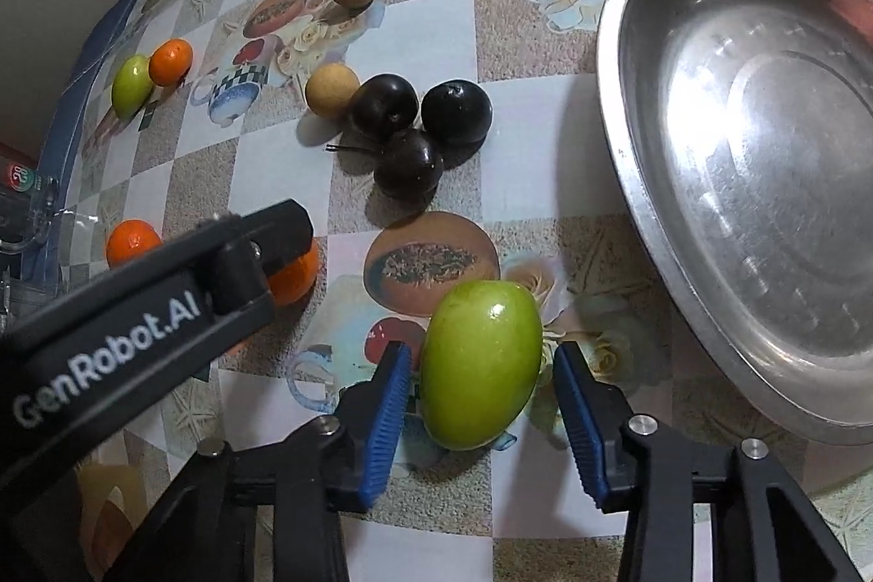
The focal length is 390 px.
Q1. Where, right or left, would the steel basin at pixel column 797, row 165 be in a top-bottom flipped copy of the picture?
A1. right

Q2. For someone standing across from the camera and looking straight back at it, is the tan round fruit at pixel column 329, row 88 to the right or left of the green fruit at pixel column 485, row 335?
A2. right

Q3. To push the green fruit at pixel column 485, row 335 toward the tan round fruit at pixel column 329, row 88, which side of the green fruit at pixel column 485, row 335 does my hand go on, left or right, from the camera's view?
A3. right

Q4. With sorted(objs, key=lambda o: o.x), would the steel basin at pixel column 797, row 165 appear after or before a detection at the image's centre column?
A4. after

